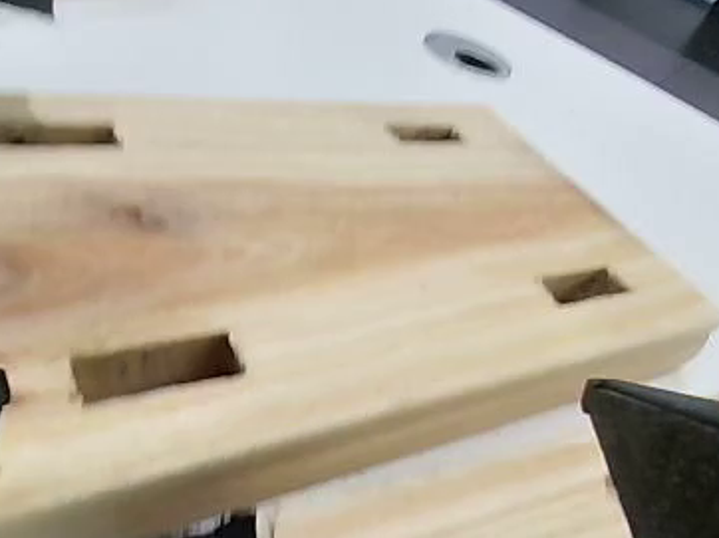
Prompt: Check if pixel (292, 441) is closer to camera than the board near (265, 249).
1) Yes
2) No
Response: 1

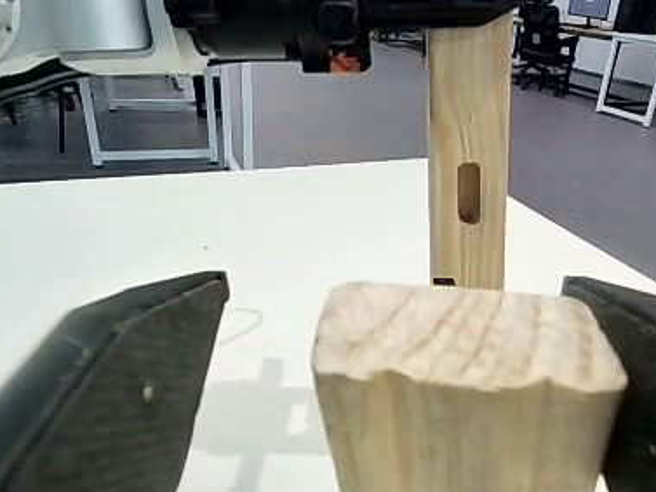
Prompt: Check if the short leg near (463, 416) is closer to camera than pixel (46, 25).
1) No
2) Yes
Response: 2

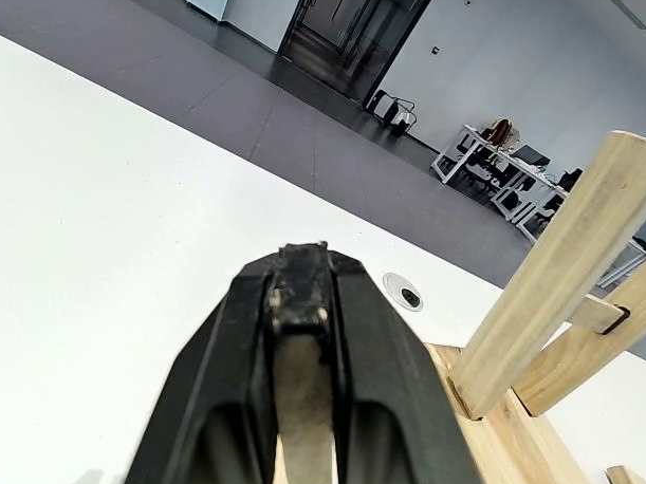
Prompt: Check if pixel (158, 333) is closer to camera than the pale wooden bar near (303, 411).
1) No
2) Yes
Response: 1

